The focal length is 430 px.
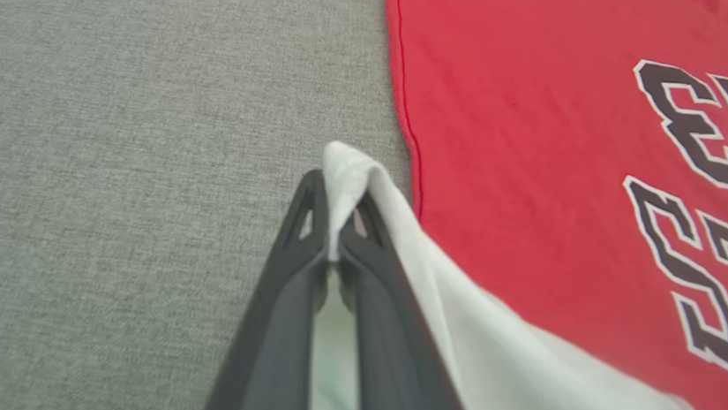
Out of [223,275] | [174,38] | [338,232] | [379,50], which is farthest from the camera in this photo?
[379,50]

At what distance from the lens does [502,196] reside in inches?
6.60

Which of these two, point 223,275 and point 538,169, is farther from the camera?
point 538,169

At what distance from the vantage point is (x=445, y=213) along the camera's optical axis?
15.7 centimetres

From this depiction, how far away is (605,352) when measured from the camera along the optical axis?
0.483ft

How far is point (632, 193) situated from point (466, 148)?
0.069 metres

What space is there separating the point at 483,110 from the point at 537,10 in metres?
0.107

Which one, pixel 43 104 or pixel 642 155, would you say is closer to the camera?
pixel 43 104

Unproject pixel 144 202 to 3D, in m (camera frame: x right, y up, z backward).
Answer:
(-0.074, 0.000, -0.138)

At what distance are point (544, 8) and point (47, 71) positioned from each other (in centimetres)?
26.4

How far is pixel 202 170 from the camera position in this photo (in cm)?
14.8

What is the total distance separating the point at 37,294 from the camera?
4.65 inches

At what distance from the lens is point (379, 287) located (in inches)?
2.91

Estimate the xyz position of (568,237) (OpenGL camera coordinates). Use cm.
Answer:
(7.2, -1.1, -16.4)

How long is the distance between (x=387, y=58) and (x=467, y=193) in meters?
0.077

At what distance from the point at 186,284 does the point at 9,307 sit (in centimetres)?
5.0

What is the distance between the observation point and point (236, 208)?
0.472 feet

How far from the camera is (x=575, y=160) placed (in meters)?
0.186

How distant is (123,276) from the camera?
0.126 meters

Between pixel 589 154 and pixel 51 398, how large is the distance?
8.18 inches

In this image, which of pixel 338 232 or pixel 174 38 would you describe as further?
pixel 174 38

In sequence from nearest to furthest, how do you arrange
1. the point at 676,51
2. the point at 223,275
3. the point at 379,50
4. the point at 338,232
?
the point at 338,232
the point at 223,275
the point at 379,50
the point at 676,51

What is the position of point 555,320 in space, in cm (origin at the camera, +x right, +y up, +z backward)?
(6.0, -3.6, -14.6)
